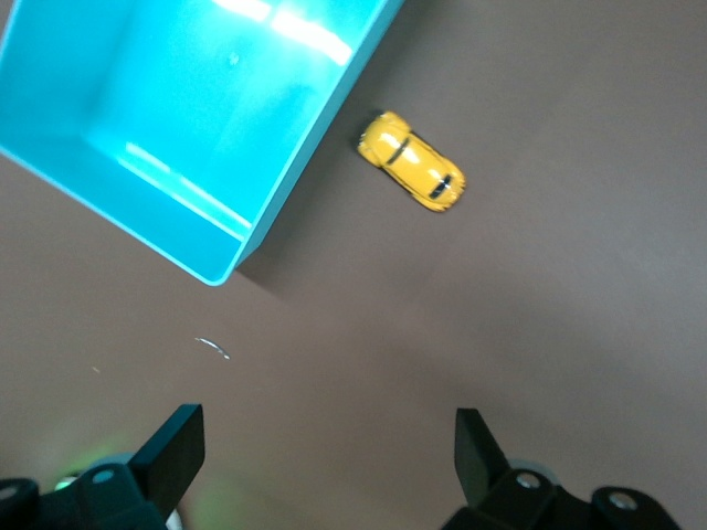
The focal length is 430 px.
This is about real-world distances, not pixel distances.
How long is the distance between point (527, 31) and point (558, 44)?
3.0 centimetres

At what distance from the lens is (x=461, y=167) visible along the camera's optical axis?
40.9 centimetres

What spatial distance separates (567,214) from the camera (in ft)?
1.338

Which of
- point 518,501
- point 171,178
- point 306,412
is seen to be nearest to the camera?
point 518,501

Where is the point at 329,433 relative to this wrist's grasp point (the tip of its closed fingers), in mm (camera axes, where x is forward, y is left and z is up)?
(333, 21, -128)

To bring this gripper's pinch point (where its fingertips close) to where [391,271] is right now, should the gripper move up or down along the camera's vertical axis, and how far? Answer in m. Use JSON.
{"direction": "up", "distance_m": 0.061}

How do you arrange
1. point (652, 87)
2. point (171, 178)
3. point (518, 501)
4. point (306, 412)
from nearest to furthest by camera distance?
point (518, 501), point (652, 87), point (171, 178), point (306, 412)

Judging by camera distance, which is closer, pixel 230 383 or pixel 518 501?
pixel 518 501

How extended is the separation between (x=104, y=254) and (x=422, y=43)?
1.306 feet

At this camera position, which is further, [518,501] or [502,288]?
[502,288]

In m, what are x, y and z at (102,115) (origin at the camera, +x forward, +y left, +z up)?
(0.433, 0.260, 0.158)

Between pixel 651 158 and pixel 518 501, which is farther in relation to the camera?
pixel 651 158

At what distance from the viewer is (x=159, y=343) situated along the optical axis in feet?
1.617

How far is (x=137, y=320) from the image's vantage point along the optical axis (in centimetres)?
48.8

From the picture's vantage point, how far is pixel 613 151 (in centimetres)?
39.0

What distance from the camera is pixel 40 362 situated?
0.518m

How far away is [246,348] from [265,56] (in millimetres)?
303

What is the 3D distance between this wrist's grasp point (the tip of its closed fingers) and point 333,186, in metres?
0.300

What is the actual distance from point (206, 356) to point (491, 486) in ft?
1.422

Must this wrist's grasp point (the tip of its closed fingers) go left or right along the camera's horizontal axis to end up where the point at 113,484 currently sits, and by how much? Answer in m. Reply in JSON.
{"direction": "left", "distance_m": 0.049}

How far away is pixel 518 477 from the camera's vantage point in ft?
0.349

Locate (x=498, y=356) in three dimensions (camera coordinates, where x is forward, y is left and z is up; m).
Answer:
(0.451, -0.150, -0.091)

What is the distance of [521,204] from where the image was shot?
0.411 m

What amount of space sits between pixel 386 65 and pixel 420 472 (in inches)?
17.31

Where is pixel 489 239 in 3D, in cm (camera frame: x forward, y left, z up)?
(42.2, -13.1, 3.0)

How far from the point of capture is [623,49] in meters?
0.368

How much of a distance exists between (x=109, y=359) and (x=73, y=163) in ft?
0.784
